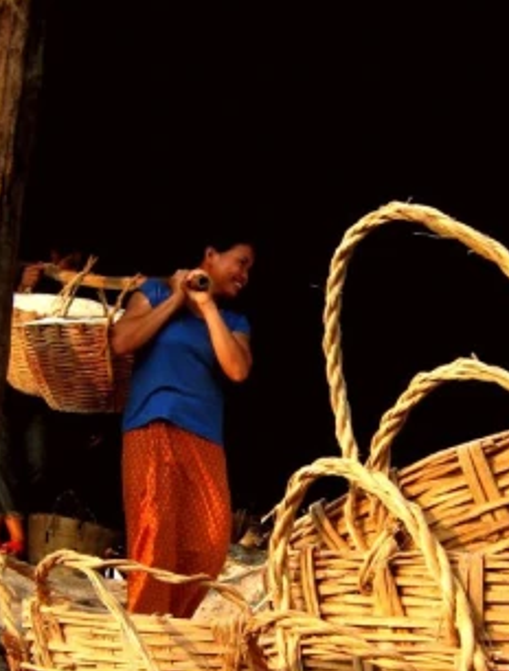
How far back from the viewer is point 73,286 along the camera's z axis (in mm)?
4619

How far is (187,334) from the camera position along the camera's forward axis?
4285mm

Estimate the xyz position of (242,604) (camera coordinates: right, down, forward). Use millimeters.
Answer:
(-18, 386, 2099)

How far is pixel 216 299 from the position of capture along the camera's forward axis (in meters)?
4.40

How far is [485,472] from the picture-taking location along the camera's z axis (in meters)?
1.66

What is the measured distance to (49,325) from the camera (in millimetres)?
4463

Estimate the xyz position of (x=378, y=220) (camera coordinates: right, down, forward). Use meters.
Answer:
(0.16, -0.15, 1.89)

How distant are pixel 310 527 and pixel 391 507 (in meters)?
0.21

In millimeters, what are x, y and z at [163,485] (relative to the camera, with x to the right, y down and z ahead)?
(-254, 423, 4133)

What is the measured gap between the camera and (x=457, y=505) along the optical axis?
1677 mm

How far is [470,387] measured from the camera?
6.76 metres

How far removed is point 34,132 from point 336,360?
286 cm

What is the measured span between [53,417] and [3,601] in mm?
4168

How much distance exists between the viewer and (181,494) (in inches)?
164

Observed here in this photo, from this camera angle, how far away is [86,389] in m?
4.56
